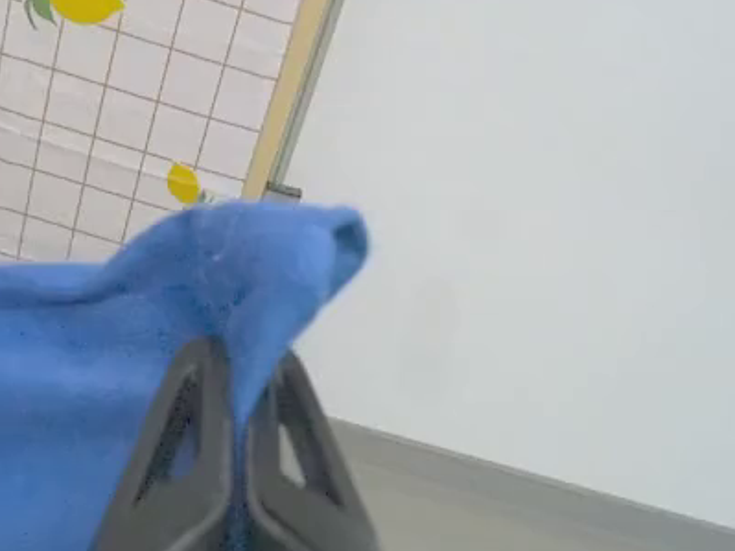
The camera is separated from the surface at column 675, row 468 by 1280 mm.
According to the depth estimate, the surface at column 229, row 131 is 844 mm from the camera.
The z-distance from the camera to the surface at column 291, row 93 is 832 mm.
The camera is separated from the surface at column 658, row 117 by 1048 mm.
